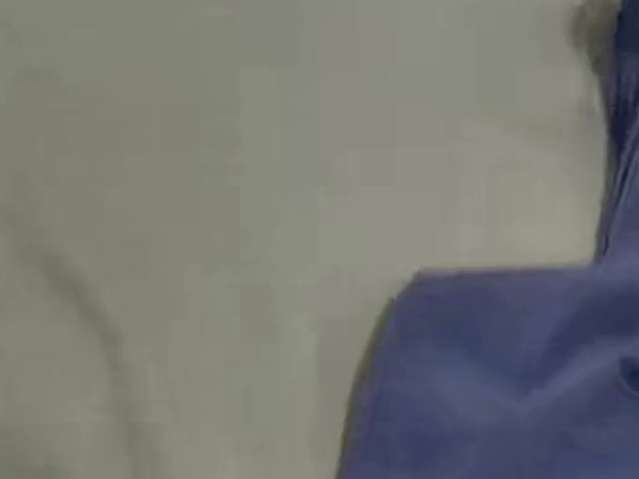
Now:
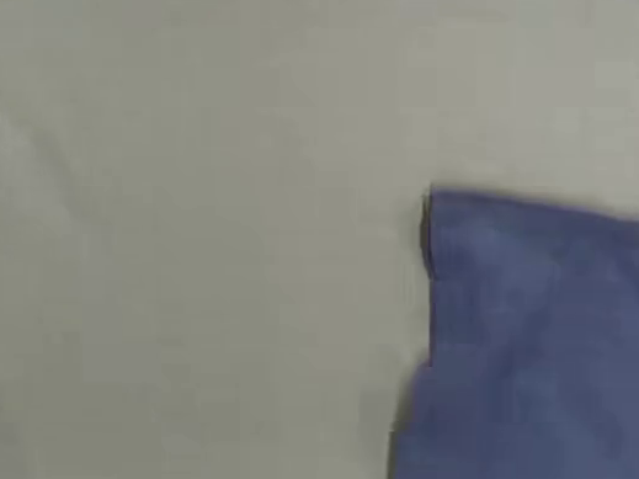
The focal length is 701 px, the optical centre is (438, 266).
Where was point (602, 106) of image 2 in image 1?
out of view
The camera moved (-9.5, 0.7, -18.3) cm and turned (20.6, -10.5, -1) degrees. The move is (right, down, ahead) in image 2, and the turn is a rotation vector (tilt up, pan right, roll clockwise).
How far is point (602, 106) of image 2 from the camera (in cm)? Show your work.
In image 1: out of view, so can't triangulate
Depth by eye ≈ 60.0 cm
